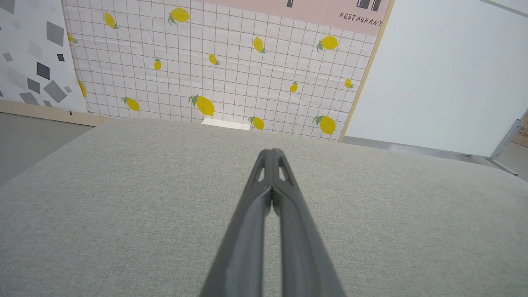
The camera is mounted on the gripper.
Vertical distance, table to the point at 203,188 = 0.000 meters.
